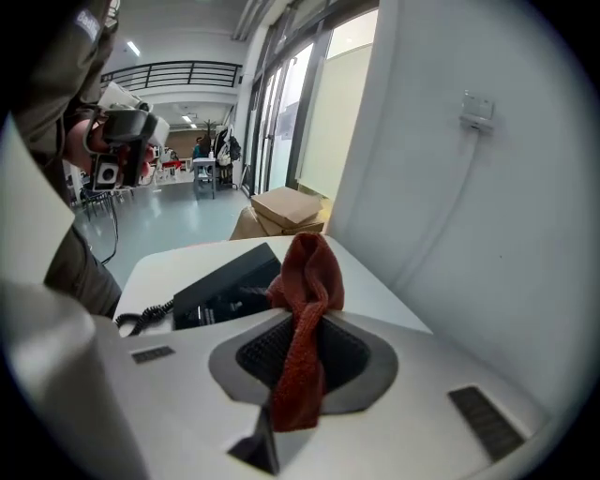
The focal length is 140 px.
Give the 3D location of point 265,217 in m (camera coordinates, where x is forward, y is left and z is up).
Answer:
(0.550, 0.145, 0.078)

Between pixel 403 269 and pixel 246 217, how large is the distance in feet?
2.221

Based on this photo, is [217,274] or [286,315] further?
[217,274]

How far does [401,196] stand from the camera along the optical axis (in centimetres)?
34.0

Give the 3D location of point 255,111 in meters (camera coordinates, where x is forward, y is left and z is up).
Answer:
(2.216, 0.946, 2.561)

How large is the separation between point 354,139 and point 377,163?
4.93 inches

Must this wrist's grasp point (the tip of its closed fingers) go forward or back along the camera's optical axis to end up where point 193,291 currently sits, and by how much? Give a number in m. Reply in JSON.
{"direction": "forward", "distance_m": 0.071}

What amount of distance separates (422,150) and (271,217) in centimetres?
52.1

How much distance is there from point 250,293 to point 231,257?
19.1 cm

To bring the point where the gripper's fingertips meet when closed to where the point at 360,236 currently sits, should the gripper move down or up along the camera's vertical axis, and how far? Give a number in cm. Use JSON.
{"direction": "up", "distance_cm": 5.5}

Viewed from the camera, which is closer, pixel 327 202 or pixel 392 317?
pixel 392 317

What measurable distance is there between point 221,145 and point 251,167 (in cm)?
100.2

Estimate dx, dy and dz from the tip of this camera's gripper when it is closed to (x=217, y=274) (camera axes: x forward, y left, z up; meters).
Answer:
(0.090, 0.124, -0.004)

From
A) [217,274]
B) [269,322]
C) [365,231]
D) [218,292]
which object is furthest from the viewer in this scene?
[365,231]

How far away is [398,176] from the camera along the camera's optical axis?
1.097 ft

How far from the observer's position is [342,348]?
7.0 centimetres

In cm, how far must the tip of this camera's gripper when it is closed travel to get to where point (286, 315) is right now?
1.6

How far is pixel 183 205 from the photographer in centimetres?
202.3

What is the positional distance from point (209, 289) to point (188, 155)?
5.269 metres

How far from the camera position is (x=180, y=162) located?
3225mm

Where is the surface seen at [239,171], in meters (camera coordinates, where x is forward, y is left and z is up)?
(2.909, 1.435, 1.521)

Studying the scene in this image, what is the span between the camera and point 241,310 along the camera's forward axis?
150 millimetres

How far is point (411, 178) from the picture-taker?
30.9 cm

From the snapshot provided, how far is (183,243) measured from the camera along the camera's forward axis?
1347 millimetres

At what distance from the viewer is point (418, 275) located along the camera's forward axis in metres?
0.324

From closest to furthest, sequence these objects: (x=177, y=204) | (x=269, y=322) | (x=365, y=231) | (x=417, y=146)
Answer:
1. (x=269, y=322)
2. (x=417, y=146)
3. (x=365, y=231)
4. (x=177, y=204)

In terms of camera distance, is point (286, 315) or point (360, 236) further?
point (360, 236)
